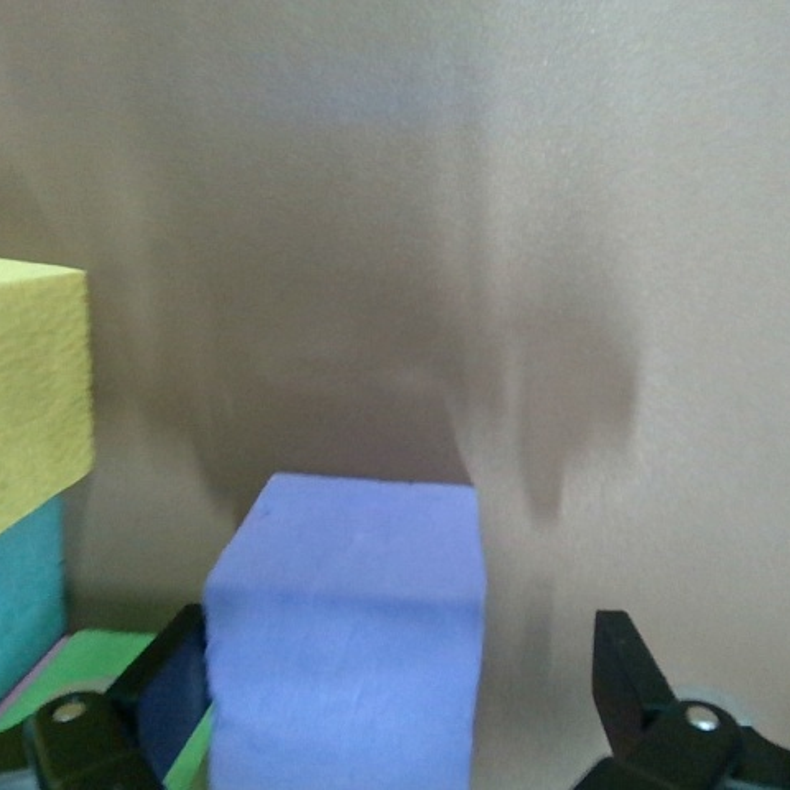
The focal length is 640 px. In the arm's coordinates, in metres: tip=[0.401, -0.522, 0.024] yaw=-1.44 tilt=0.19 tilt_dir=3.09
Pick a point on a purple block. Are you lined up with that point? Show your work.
Purple block: at (348, 632)
Spot straight below the gripper: (407, 643)
Offset right in the picture ≈ -0.009 m
Offset up in the picture ≈ 0.025 m
Picture right, in the arm's axes = (cos(yaw), sin(yaw)) = (cos(-1.44), sin(-1.44)) = (0.130, -0.991)
Picture up, in the arm's axes = (-sin(yaw), cos(yaw)) = (0.991, 0.130)
Move = offset right × picture right + offset up × picture up = -0.009 × (0.130, -0.991) + 0.025 × (0.991, 0.130) = (0.024, 0.012) m
Goal = tip + move = (0.401, -0.522) + (0.024, 0.012) = (0.425, -0.510) m
Distance to move = √(0.024² + 0.012²) = 0.027 m
Lined up (within 0.02 m)? 0.027 ≥ 0.02, so no
